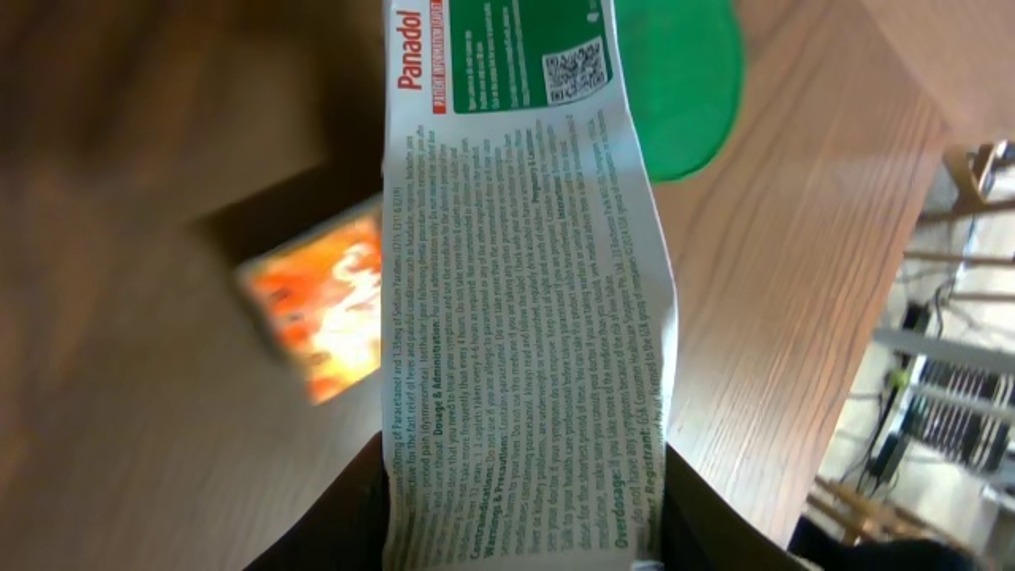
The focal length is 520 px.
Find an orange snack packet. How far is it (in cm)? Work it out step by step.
Pixel: (317, 310)
Edge pixels: (307, 236), (376, 369)
Size in the image = sqrt((376 - 307)^2 + (369 - 236)^2) = 150 px
Real size: about 5.3 cm
Distance = focal length * real size / size in the image = 520 * 5.3 / 150 = 18.4 cm
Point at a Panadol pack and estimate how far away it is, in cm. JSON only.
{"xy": [522, 316], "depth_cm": 8.4}
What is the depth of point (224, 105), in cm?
17.4
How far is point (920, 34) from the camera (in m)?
0.336
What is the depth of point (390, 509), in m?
0.080
